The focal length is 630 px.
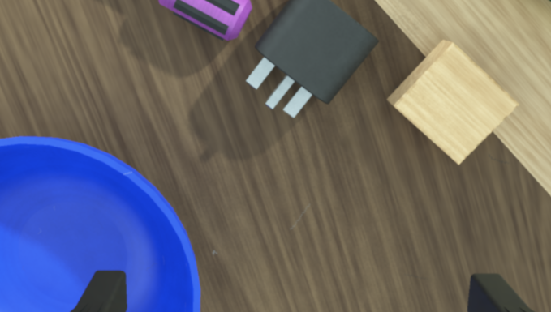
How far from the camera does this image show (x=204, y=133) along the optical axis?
0.308 m

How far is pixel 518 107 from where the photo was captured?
30.3 centimetres

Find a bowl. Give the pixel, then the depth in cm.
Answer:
(45, 245), 31.9 cm

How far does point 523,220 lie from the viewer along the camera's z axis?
317 millimetres

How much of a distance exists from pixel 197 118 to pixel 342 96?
71mm

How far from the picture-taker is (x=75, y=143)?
0.262m

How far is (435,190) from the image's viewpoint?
31.4cm

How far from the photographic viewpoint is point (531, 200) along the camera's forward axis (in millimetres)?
314

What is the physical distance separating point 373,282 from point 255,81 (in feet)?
0.397

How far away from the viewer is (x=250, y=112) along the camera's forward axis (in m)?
0.305

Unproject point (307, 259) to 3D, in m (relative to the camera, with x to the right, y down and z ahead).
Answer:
(0.016, 0.053, 0.323)

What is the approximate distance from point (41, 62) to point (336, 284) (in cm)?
18.3

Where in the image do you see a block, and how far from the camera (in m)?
(452,100), 0.282 m

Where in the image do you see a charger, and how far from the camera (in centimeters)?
[311,49], 26.4 centimeters

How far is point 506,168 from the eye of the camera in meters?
0.310

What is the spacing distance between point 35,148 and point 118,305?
0.177 m

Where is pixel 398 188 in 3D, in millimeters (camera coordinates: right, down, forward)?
(61, 16, 314)
